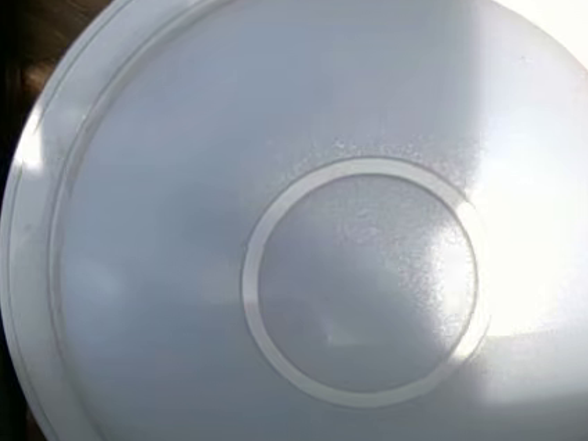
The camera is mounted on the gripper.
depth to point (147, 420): 9 centimeters
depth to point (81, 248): 8 centimeters
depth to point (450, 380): 9 centimeters
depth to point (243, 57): 8 centimeters
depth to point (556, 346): 9 centimeters
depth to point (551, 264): 9 centimeters
